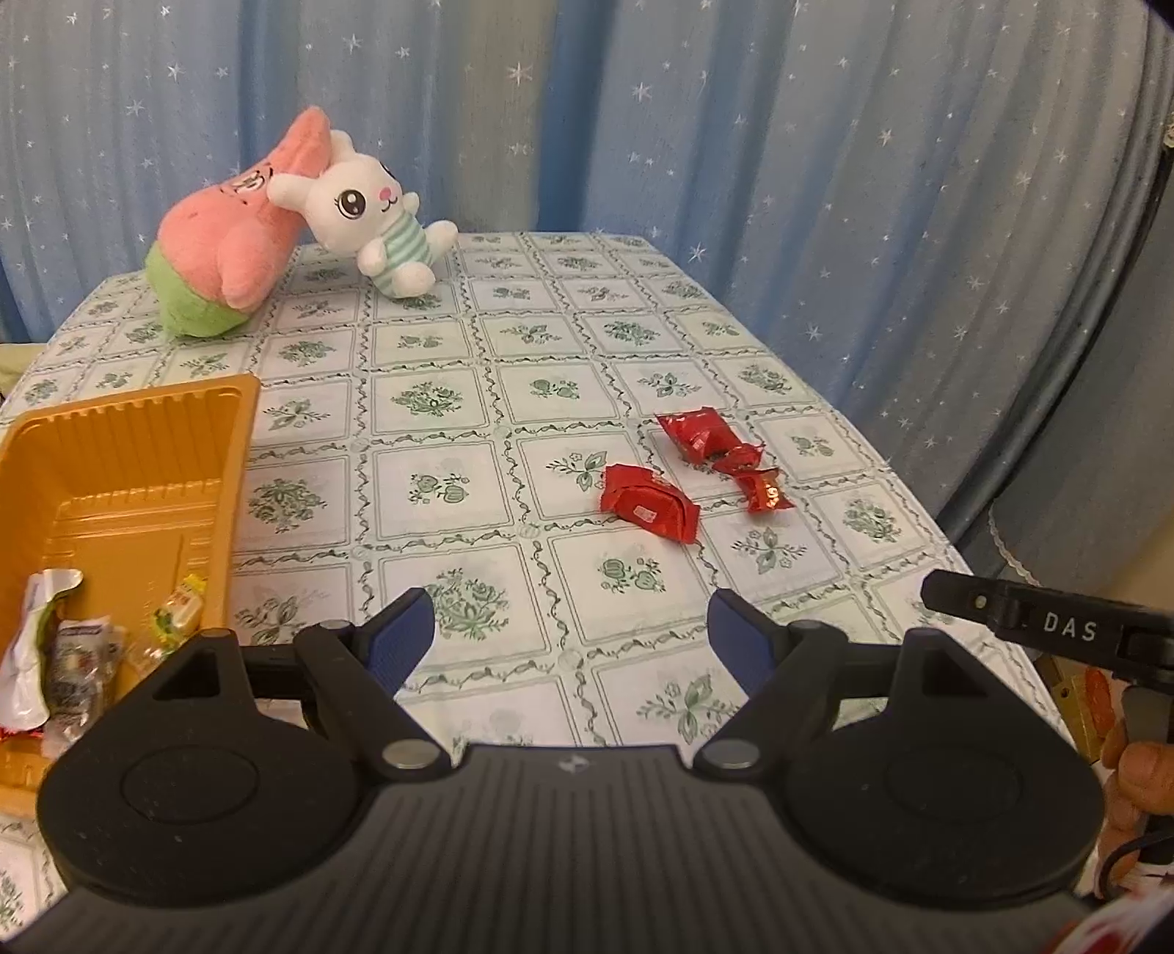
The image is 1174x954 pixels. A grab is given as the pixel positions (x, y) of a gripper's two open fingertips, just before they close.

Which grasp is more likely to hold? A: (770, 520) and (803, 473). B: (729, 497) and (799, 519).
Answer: B

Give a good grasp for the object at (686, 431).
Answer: [[693, 491], [751, 437]]

